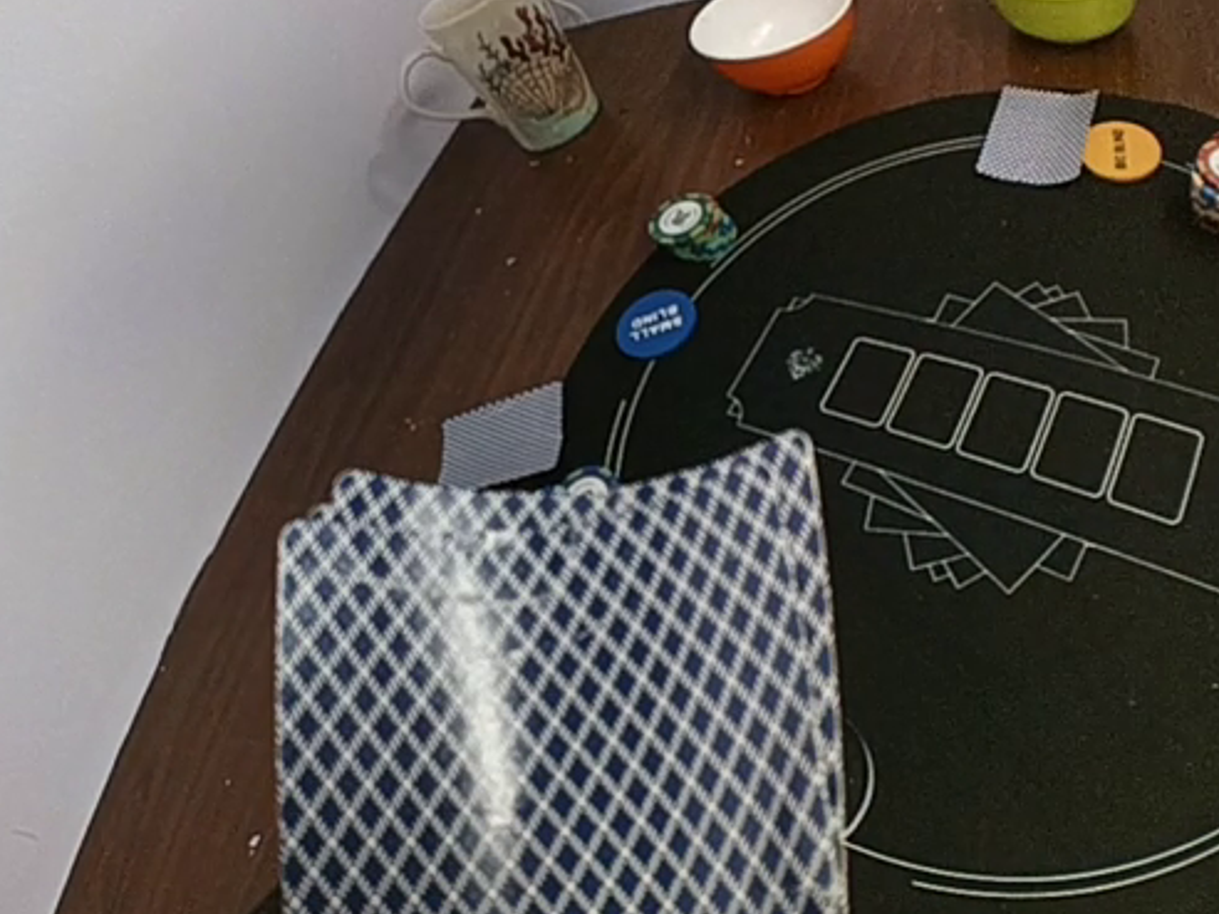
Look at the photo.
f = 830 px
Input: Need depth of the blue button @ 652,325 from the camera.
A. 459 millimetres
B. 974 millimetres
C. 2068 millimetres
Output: A
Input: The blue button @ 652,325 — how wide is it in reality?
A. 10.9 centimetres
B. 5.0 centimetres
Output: B
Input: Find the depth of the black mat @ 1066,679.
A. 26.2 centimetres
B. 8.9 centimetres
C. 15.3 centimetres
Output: A
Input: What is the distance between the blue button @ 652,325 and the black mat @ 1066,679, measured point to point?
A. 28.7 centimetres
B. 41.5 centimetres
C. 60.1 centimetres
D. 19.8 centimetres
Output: A
